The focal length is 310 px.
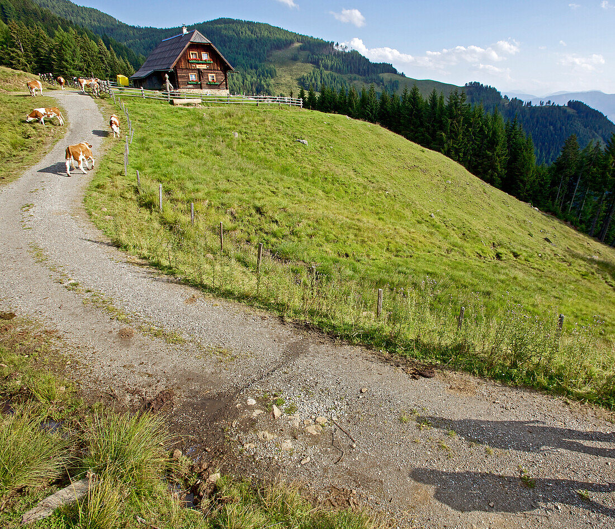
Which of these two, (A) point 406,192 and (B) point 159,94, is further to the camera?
(B) point 159,94

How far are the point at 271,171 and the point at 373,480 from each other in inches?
928

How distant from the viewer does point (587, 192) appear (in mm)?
71312

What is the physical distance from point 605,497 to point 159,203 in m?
18.2

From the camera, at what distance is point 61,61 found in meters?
67.3

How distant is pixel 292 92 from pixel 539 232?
53.7 meters

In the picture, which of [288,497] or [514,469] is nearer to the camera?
[288,497]

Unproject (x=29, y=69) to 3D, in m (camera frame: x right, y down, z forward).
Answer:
(-58.15, -40.94, 65.69)

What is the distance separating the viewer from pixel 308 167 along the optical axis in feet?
91.6

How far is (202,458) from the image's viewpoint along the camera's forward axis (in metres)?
4.86

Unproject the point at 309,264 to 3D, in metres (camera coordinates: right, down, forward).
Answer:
(0.09, -0.01, 14.86)

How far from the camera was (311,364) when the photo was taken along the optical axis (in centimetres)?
749

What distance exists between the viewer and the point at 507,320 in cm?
982

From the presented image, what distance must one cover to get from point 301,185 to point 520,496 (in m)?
22.3

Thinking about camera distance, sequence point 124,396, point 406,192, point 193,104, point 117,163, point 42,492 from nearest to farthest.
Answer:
point 42,492
point 124,396
point 117,163
point 406,192
point 193,104

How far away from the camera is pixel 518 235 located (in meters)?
30.9

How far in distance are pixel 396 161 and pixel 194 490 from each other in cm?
3733

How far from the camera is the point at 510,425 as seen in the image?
20.0 ft

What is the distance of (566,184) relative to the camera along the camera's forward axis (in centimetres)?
7169

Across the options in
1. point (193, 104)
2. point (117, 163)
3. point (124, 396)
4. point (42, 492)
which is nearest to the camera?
point (42, 492)

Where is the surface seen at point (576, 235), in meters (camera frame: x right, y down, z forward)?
(37.80, -4.12, 44.03)

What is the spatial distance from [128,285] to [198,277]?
216 cm

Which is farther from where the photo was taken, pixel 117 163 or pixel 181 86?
pixel 181 86
